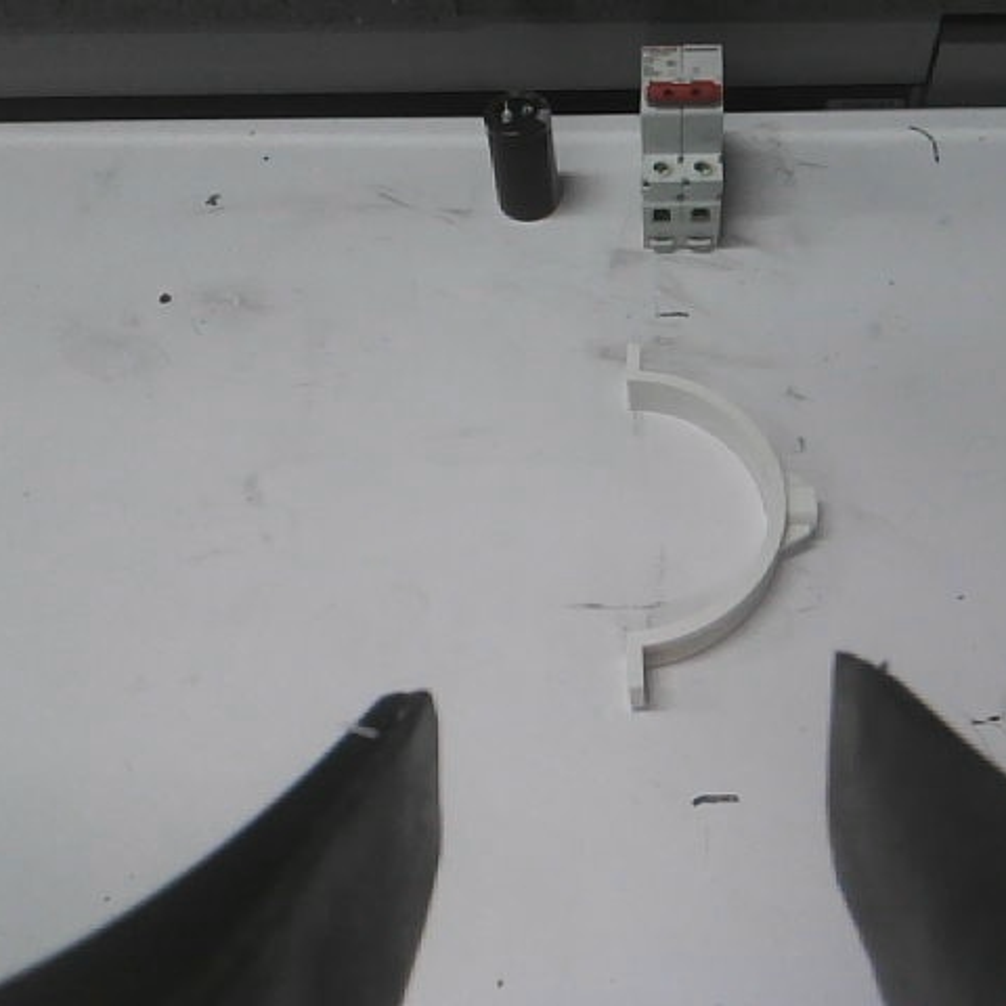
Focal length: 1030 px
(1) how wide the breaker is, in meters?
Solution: 0.035 m
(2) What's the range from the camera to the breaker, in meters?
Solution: 0.442 m
